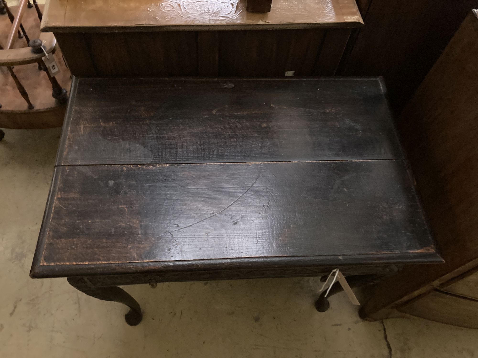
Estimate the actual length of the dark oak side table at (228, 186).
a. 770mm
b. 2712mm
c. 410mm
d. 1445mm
a
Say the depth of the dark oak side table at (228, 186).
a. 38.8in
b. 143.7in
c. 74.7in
a
